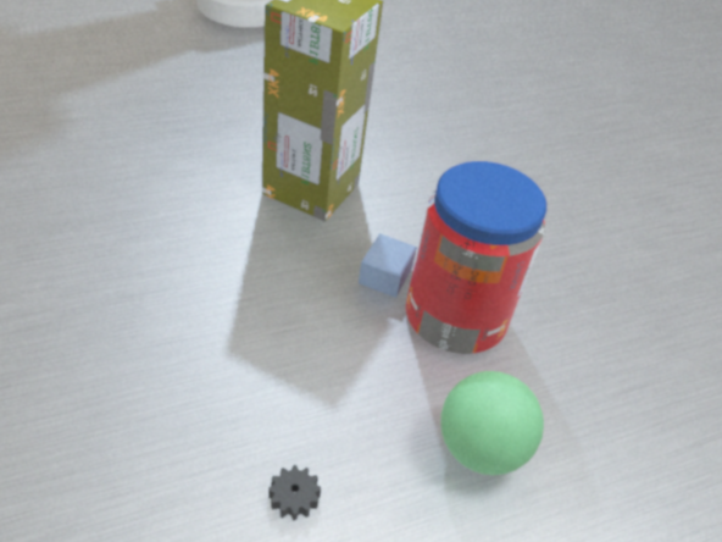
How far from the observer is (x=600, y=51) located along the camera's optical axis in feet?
3.28

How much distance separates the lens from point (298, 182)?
0.69 meters

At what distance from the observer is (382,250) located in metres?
0.64

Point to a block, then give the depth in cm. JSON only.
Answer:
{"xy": [387, 265], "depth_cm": 63.2}

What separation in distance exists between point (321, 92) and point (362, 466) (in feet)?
0.97

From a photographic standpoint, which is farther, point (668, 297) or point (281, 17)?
point (668, 297)

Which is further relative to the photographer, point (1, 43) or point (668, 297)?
point (1, 43)

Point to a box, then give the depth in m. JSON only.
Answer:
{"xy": [316, 93], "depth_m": 0.615}

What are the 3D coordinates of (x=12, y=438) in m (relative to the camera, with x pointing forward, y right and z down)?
(0.516, -0.238, 0.115)

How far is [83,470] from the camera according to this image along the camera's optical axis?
50.5 cm

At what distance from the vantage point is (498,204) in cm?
53.4

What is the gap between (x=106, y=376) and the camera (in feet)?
1.83

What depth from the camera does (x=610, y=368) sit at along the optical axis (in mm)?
617

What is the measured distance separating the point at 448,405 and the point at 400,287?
155 mm

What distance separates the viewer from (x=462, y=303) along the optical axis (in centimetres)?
56.2

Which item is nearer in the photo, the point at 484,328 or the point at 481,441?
the point at 481,441

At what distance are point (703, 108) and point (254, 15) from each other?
565 mm

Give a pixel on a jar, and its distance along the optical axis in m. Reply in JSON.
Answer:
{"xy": [475, 255], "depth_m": 0.527}

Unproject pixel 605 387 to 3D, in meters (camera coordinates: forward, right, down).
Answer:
(0.602, 0.195, 0.093)

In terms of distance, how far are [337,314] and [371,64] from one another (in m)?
0.22

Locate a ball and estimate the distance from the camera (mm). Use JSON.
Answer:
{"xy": [492, 422], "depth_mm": 490}
